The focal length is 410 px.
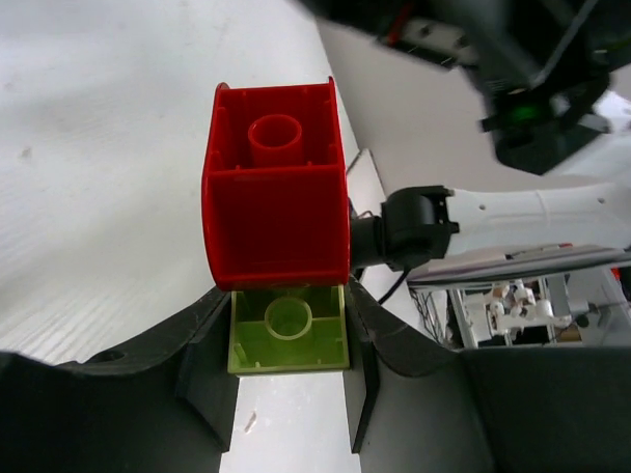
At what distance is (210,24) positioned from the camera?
37.6 centimetres

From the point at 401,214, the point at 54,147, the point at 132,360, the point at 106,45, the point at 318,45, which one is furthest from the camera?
the point at 318,45

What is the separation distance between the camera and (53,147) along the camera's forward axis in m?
0.218

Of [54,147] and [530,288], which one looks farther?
[530,288]

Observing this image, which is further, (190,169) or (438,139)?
(438,139)

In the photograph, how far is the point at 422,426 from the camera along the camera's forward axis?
5.2 centimetres

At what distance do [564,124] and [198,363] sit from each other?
288 mm

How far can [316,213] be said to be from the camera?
101mm

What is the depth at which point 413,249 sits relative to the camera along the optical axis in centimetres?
45.2

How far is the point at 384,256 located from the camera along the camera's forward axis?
48.2 centimetres

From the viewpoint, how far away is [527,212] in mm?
432

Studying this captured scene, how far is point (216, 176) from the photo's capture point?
0.306ft

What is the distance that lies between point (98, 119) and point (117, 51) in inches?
2.29

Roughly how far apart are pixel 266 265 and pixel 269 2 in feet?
1.638

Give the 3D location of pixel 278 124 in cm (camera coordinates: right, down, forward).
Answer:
(-1.0, -2.9, 10.6)

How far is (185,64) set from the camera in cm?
33.3

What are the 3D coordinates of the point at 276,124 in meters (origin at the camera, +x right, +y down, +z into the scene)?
(-0.010, -0.029, 0.106)

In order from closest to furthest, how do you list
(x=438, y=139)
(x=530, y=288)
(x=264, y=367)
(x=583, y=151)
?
(x=264, y=367) → (x=583, y=151) → (x=438, y=139) → (x=530, y=288)

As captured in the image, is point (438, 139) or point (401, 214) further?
point (438, 139)

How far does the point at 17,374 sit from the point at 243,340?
0.081m

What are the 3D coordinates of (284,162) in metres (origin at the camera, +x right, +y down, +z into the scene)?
(-0.008, -0.019, 0.102)

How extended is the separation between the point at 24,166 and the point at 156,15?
0.176 metres

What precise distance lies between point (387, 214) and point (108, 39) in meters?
0.322
